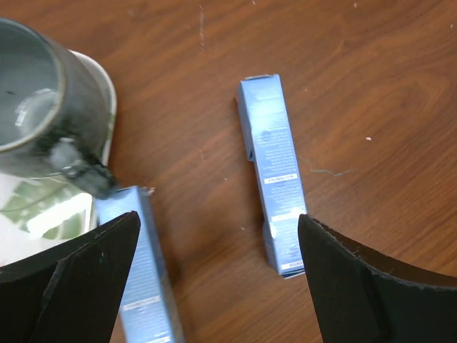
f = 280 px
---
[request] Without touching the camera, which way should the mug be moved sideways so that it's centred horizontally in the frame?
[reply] Right
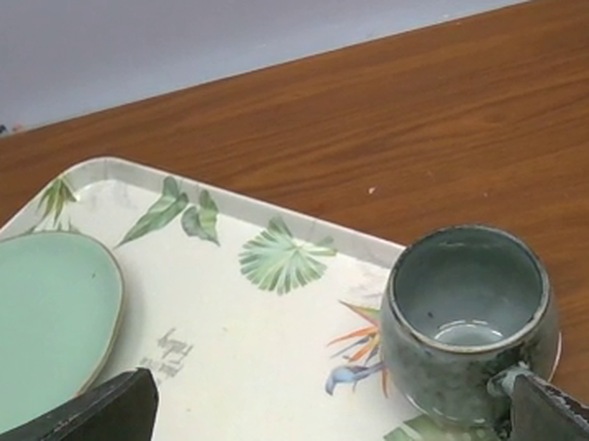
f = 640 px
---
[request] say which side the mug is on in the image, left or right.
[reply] Right
